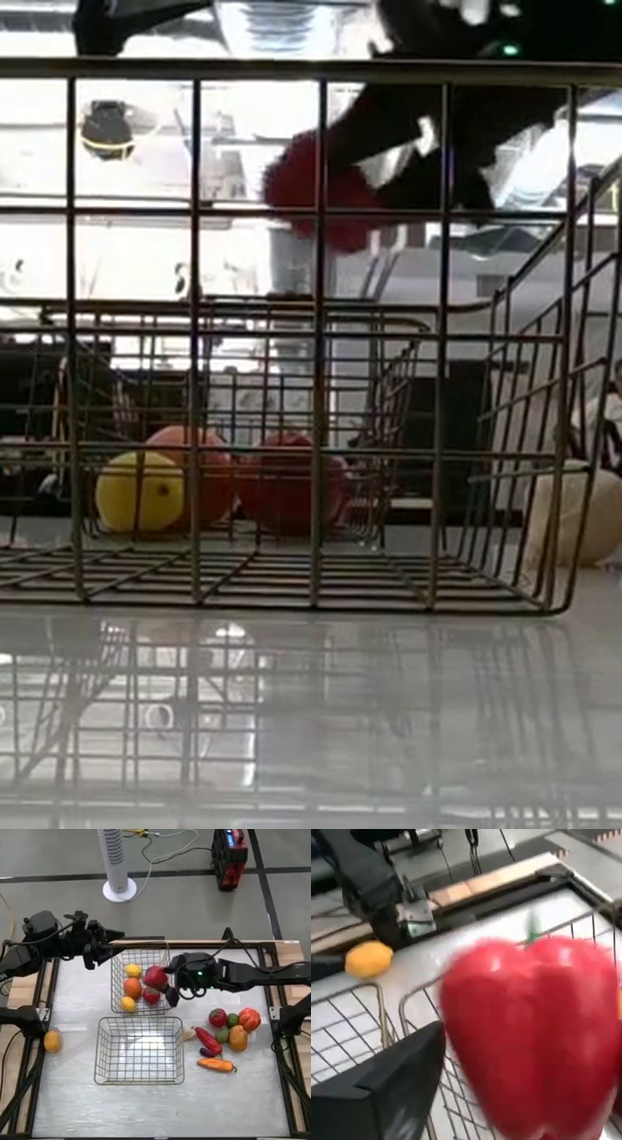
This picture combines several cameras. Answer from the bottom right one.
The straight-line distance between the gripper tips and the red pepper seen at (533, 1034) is 0.020 m.
